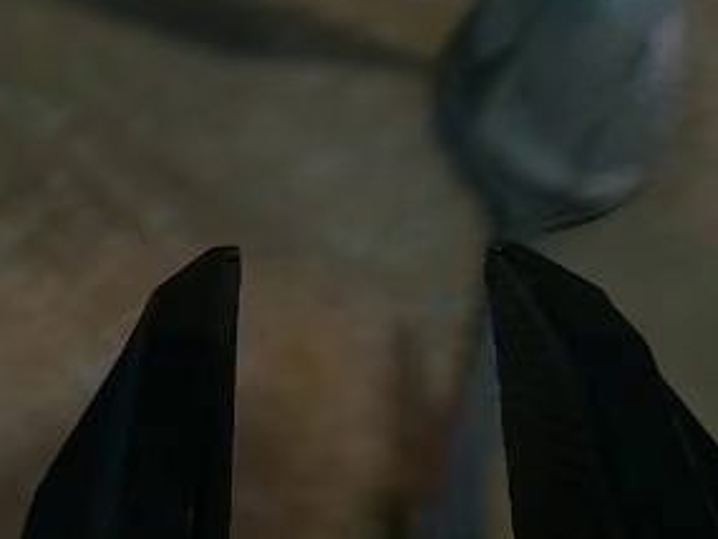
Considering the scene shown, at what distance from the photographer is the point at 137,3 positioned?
0.171 m

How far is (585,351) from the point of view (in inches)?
3.52

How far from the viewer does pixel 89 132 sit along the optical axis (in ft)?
0.505

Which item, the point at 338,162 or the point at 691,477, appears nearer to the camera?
the point at 691,477

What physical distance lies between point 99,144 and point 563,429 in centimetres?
9.3

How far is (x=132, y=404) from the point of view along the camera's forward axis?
0.261 ft

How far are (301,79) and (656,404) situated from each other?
10.6cm

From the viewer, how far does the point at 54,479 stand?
0.075 m

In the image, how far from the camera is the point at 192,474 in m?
0.074

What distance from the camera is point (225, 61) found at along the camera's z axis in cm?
17.1

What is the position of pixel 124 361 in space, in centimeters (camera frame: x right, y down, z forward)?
(-2.0, 0.8, 8.5)

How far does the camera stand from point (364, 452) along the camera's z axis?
14.4 cm

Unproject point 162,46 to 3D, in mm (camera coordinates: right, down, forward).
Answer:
(-33, -38, 168)

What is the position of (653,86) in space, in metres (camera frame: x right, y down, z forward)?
(0.048, -0.030, 0.168)

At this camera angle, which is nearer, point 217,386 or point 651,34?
point 217,386

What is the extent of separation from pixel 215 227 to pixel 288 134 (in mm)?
24

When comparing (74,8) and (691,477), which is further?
(74,8)

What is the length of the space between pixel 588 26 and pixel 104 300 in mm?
86

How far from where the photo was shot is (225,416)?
0.083 metres

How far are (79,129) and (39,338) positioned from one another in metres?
0.036

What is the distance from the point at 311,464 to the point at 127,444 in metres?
0.066
